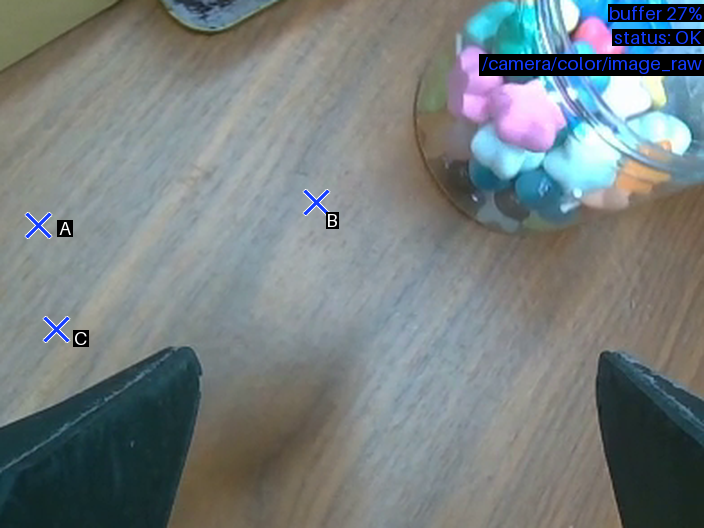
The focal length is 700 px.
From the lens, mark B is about 9.7 inches away.
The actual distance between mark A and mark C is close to 1.3 inches.
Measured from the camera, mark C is 8.7 inches away.
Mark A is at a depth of 8.8 inches.
